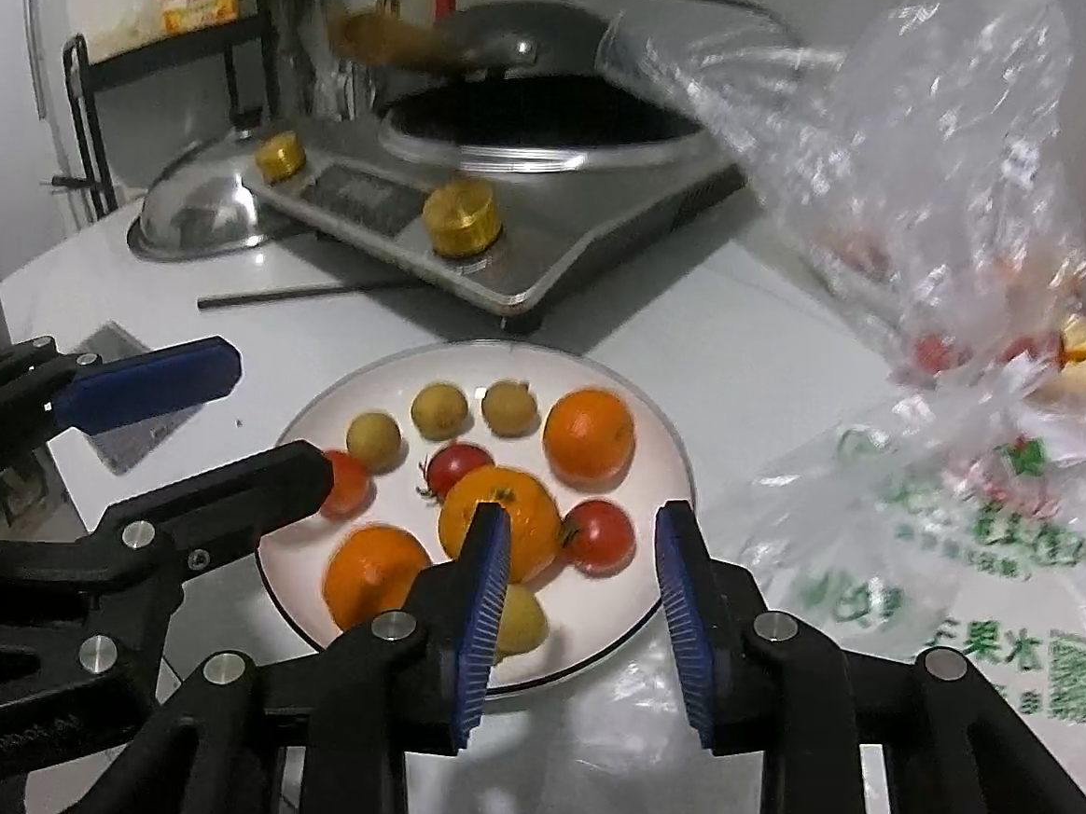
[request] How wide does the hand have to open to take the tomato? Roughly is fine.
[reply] It's about 1in across.
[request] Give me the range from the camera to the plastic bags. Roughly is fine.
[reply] That's 8in.
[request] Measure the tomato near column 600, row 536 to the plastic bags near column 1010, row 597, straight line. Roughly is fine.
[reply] The distance is about 8in.
